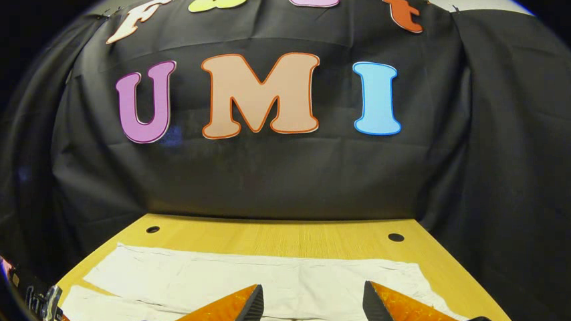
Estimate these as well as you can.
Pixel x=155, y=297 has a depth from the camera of 302 millimetres.
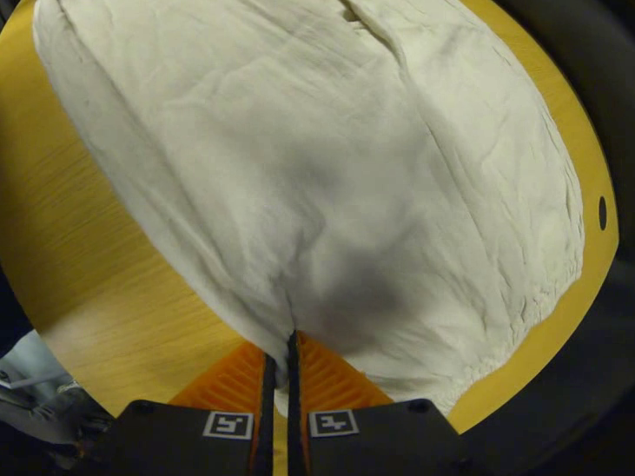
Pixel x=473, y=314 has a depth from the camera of 160 millimetres.
